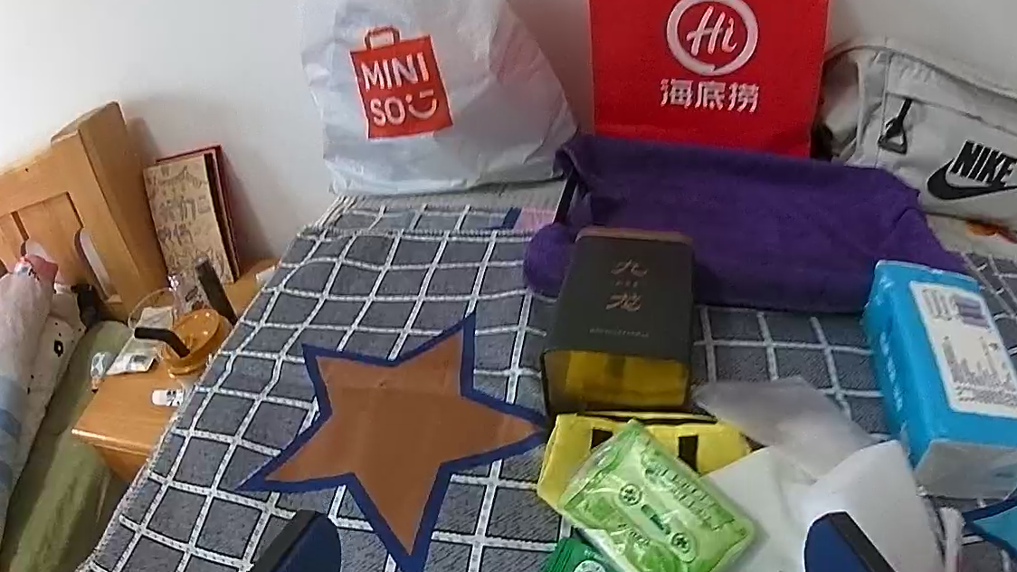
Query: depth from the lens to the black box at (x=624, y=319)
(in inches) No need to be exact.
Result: 12 inches
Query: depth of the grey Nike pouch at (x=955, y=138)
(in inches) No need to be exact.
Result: 18 inches
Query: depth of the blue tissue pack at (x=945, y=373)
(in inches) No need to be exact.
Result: 11 inches
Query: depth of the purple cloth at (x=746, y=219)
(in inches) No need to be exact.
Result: 19 inches
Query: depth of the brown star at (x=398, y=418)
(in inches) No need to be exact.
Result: 13 inches
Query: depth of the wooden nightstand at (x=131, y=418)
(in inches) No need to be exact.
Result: 22 inches
